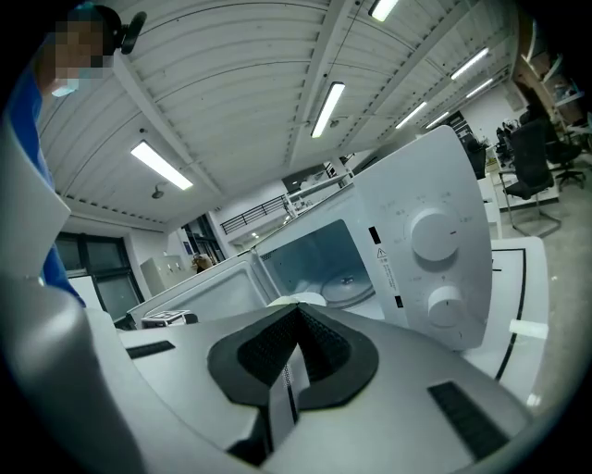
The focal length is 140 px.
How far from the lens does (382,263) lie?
159mm

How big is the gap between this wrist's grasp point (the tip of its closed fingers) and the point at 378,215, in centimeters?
11.3

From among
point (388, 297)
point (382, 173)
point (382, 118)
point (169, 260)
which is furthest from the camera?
point (382, 118)

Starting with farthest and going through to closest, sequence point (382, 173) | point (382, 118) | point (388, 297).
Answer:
1. point (382, 118)
2. point (388, 297)
3. point (382, 173)

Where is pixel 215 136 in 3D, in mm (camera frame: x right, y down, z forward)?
(-1294, -1537, 1694)

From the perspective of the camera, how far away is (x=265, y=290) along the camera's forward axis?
37.6 centimetres

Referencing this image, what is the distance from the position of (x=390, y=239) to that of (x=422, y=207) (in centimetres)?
4.5

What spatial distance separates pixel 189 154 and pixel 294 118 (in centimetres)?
188.3

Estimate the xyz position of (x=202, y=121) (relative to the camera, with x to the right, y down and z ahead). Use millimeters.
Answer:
(-1293, -1529, 1327)

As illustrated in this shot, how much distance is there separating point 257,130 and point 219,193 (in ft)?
5.62

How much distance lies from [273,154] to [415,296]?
139.78 inches

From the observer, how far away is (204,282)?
11.47 inches

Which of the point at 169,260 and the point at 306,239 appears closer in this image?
the point at 306,239

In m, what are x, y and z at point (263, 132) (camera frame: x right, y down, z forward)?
(-0.650, -1.876, 2.159)

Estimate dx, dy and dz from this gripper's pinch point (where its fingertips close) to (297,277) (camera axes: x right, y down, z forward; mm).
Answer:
(2, 87, 357)

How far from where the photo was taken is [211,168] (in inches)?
91.24

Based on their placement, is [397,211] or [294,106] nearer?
[397,211]

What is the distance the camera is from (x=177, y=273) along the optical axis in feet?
7.56

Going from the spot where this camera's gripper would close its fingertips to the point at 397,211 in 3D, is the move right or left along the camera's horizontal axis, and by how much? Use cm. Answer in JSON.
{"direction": "right", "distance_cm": 9.5}

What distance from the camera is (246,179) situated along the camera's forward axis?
134.63 inches

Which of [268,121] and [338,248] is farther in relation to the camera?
[268,121]

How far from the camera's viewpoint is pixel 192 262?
138.87 inches

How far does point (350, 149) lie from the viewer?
12.401 feet

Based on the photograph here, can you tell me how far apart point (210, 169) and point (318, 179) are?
256.4 cm

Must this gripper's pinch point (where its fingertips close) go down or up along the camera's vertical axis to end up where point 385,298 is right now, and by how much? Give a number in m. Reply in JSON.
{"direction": "down", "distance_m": 0.037}

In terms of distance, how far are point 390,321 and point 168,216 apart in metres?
4.39

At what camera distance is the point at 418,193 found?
0.09 meters
